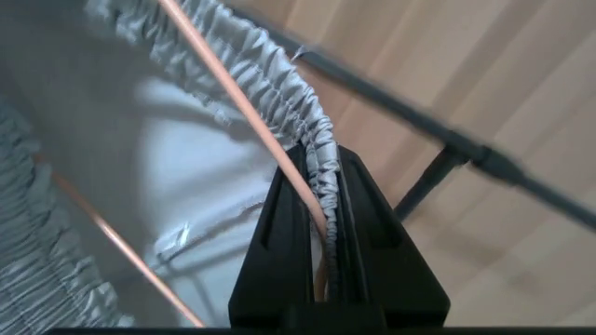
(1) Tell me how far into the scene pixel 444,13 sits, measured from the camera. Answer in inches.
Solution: 16.0 inches.
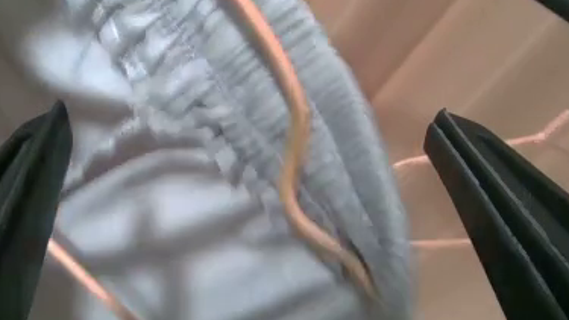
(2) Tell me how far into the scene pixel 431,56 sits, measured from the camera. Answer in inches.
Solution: 20.4 inches.
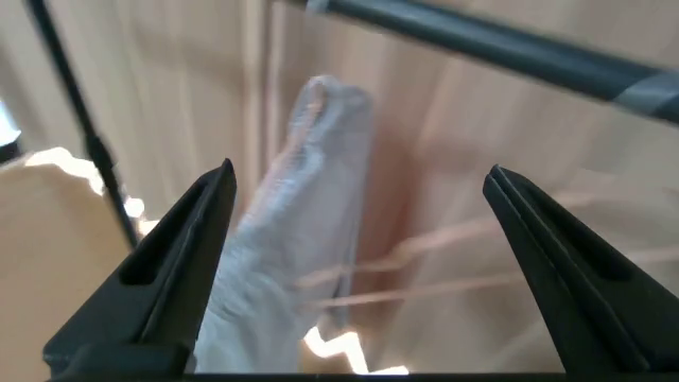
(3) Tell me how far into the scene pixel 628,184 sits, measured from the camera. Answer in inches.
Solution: 15.0 inches.
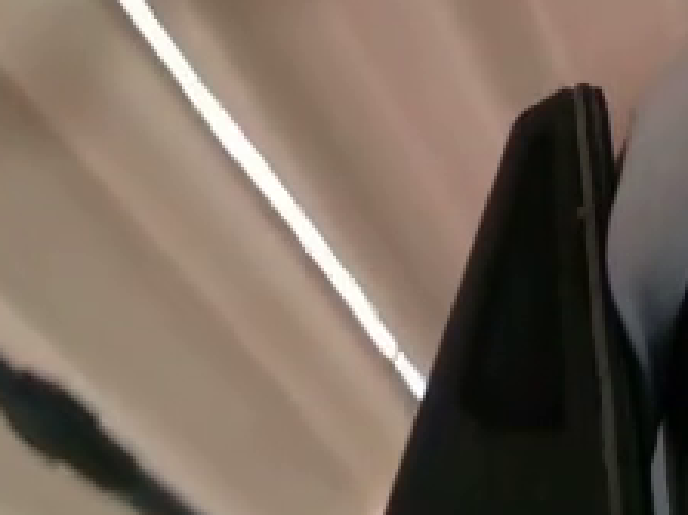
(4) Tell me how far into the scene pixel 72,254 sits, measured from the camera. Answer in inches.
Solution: 30.2 inches.
